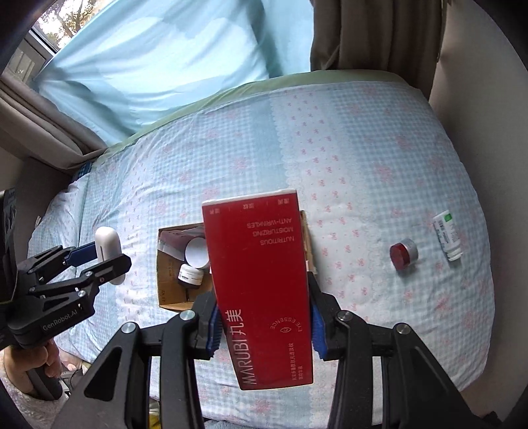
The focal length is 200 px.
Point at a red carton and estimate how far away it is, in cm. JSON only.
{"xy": [261, 291], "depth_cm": 8.1}
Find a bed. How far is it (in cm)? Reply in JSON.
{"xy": [380, 148], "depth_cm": 41.6}
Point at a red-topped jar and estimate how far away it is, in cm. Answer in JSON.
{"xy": [404, 256], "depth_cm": 31.3}
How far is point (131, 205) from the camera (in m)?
0.590
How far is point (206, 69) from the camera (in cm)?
69.1
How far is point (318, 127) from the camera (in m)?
0.473
